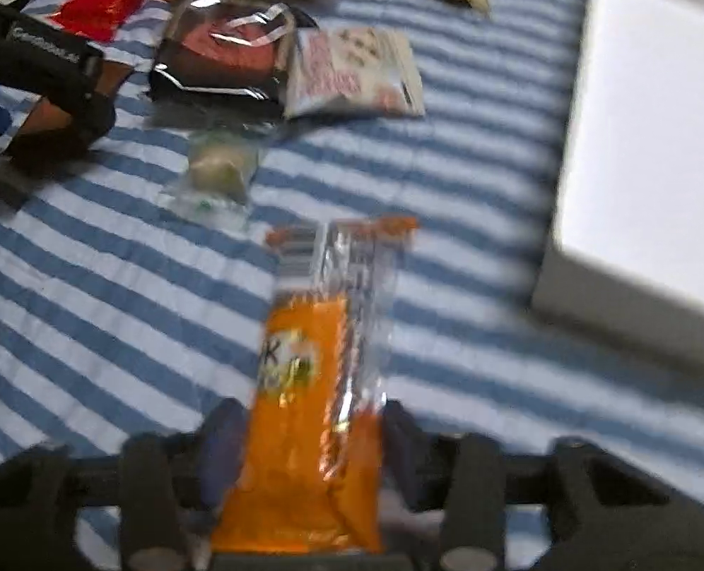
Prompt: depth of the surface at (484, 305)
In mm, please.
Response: 212 millimeters

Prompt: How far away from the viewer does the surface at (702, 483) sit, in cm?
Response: 16.5 centimeters

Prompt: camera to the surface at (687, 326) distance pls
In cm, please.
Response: 16.7 centimeters

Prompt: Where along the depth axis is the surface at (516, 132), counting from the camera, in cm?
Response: 24.9 centimeters

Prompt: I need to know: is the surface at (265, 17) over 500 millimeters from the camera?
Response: nope

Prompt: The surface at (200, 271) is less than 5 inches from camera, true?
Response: nope

